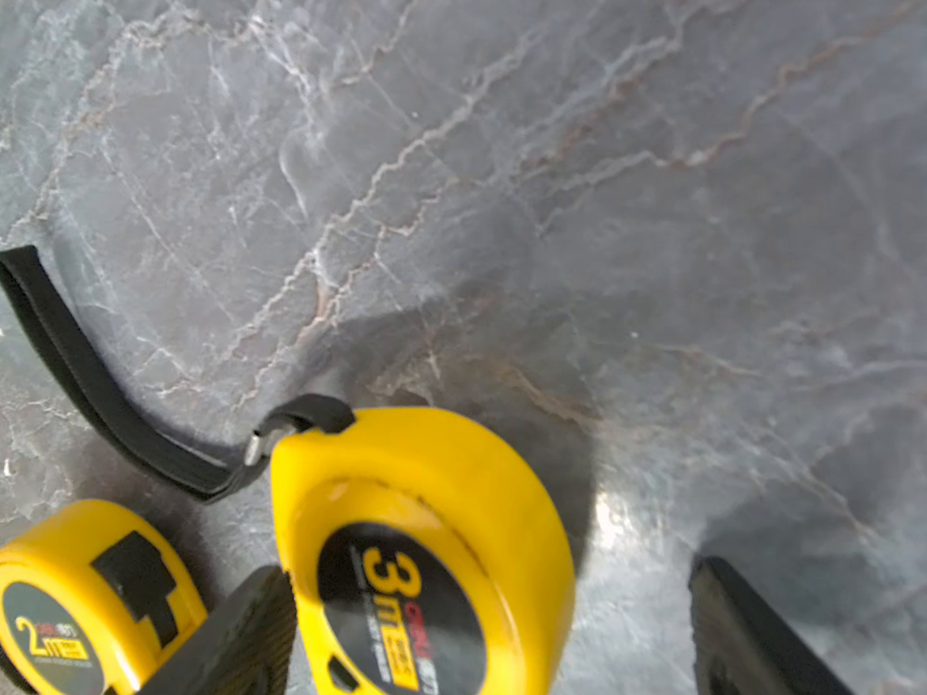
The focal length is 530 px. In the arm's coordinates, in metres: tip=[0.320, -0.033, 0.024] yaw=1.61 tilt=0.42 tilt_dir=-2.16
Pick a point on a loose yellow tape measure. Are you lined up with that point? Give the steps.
Loose yellow tape measure: at (421, 586)
Where the gripper would land: (489, 607)
Offset right in the picture ≈ -0.009 m
Offset up in the picture ≈ 0.008 m
Picture right, in the arm's axes = (cos(yaw), sin(yaw)) = (cos(1.61), sin(1.61)) = (-0.039, 0.999)
Picture up, in the arm's axes = (-sin(yaw), cos(yaw)) = (-0.999, -0.039)
Move = offset right × picture right + offset up × picture up = -0.009 × (-0.039, 0.999) + 0.008 × (-0.999, -0.039) = (-0.008, -0.009) m
New position = tip + move = (0.320, -0.033) + (-0.008, -0.009) = (0.312, -0.042) m
Distance to move = √((-0.008)² + (-0.009)²) = 0.012 m
Lined up (within 0.02 m)? 0.012 < 0.02, so yes
